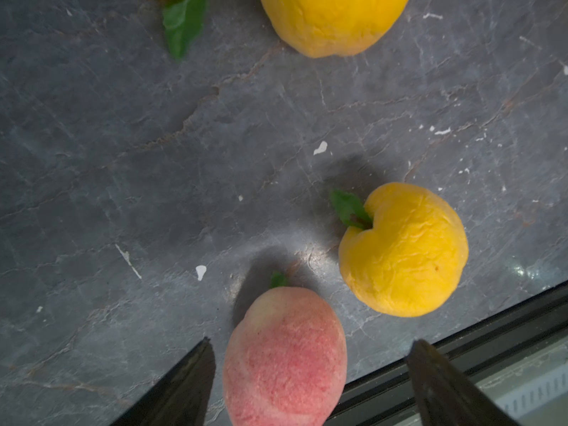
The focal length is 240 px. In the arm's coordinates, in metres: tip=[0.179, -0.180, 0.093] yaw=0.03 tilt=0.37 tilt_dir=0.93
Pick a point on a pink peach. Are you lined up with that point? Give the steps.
Pink peach: pixel (285, 355)
Where the gripper would land: (283, 265)
Error right in the image ≈ -0.008 m
Error up in the image ≈ -0.022 m
Image right, in the arm's axes = (cos(yaw), sin(yaw)) = (cos(0.03), sin(0.03)) = (1.000, 0.030)
Image up, in the arm's axes = (-sin(yaw), cos(yaw)) = (-0.030, 1.000)
Move = error right · image right + error up · image up = -0.008 · (1.000, 0.030) + (-0.022) · (-0.030, 1.000) = (-0.007, -0.022) m
Target = tip + move = (0.179, -0.180) + (-0.007, -0.022) = (0.172, -0.202) m
Length of the move = √((-0.007)² + (-0.022)²) = 0.023 m
Lined up (within 0.02 m)? 0.023 ≥ 0.02, so no
